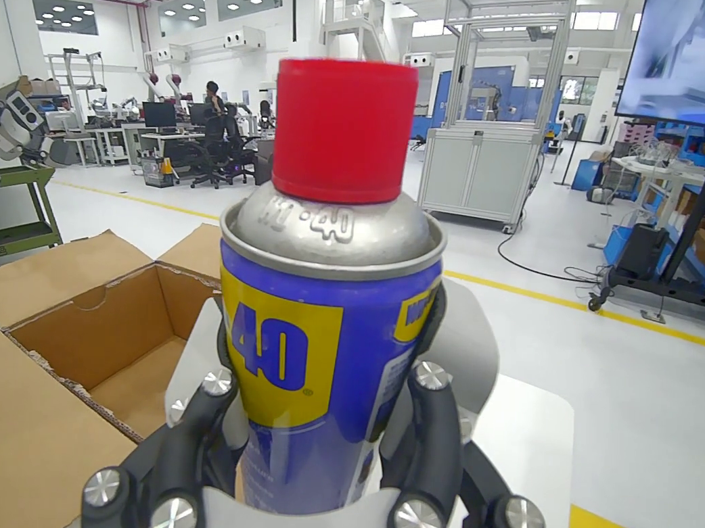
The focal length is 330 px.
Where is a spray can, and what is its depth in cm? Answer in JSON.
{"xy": [331, 261], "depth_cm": 7.2}
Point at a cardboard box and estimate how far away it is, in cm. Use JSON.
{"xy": [7, 422], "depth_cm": 26.2}
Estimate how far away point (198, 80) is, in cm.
586.5
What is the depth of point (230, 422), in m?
0.090
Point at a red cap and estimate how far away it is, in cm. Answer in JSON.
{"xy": [344, 117], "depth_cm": 6.5}
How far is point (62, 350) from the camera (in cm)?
44.3
